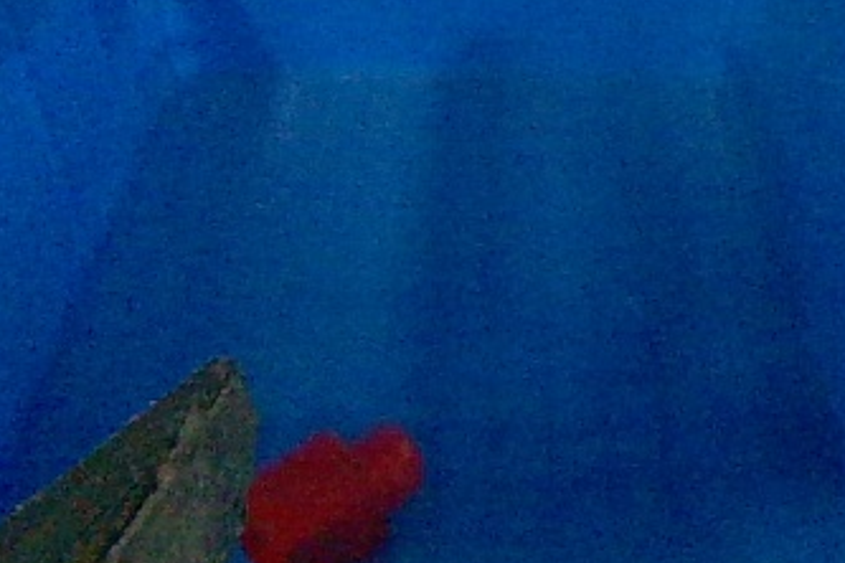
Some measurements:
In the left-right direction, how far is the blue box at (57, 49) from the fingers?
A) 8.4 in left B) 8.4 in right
A
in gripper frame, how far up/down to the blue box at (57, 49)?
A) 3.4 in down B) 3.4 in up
A
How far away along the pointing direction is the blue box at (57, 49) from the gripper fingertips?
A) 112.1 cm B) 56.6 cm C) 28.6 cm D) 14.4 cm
C
